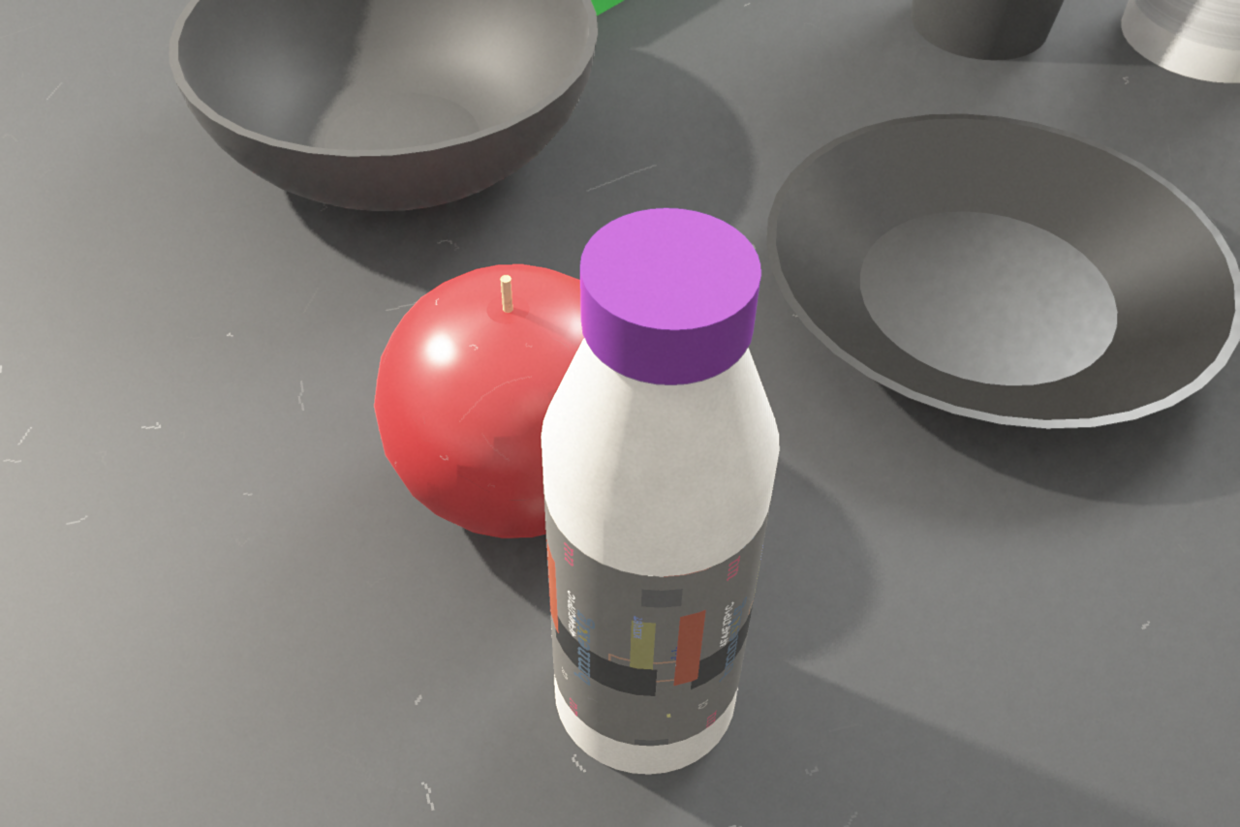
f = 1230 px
The camera is separated from point 761,339 by 39.4 cm.
The camera is separated from the plate at pixel 1006,270 by 41.1 cm.
The camera is separated from the bowl at pixel 383,91 by 47.4 cm.
The camera is separated from the bottle at pixel 657,490 by 21.7 cm.
